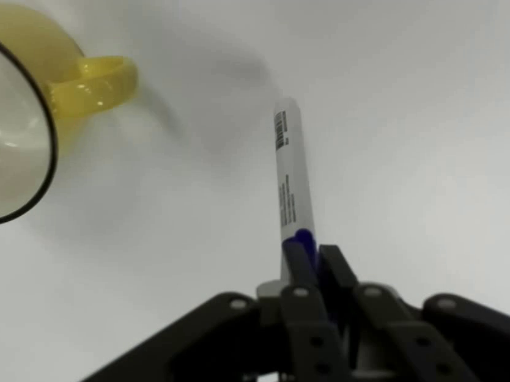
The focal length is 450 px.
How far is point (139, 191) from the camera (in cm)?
30.7
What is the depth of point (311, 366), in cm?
9.0
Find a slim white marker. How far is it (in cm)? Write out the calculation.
Position in the image: (293, 172)
Edges: (278, 182), (307, 179)
Span in pixels = √((307 - 278)² + (182 - 179)²) = 29 px
Real span ≈ 1.4 cm
Depth = focal length · real span / span in pixels = 450 · 1.4 / 29 = 21.7 cm
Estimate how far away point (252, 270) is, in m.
0.34
